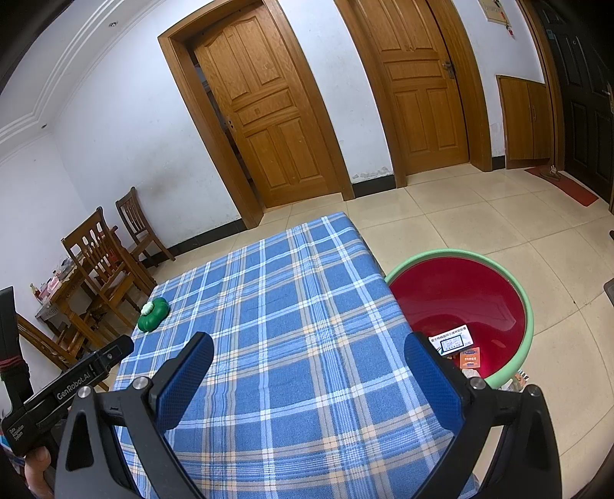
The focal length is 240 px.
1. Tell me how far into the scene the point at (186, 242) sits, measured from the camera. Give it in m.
approximately 2.2 m
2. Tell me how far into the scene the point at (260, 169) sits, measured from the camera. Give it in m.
approximately 2.0 m
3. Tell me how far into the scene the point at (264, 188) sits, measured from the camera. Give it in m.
approximately 2.2 m
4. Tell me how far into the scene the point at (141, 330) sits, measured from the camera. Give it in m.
approximately 0.4 m
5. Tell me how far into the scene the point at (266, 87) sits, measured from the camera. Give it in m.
approximately 1.5 m
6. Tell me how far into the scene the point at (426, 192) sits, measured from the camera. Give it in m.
approximately 1.6 m
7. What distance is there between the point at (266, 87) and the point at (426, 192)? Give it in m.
approximately 1.5 m
